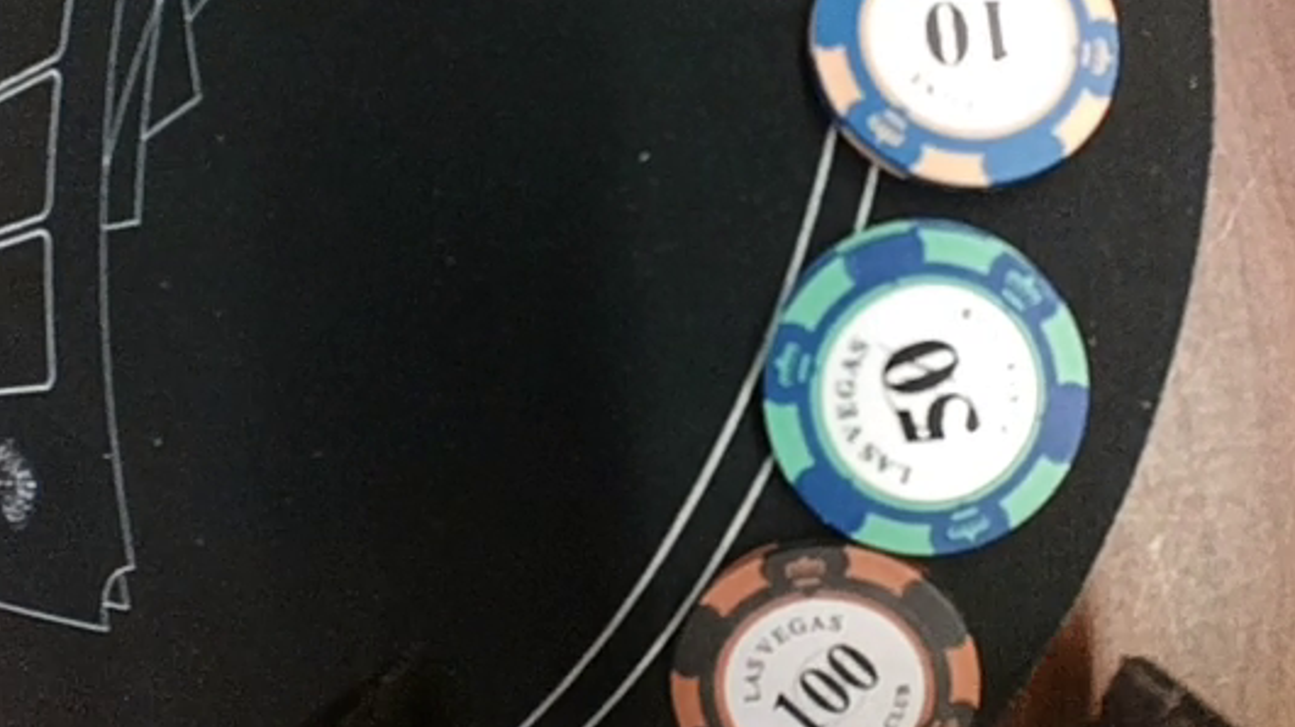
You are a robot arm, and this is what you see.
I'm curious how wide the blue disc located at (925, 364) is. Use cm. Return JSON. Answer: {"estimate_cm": 4.0}
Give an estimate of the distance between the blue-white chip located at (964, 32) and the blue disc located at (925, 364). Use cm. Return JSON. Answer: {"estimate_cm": 4.2}
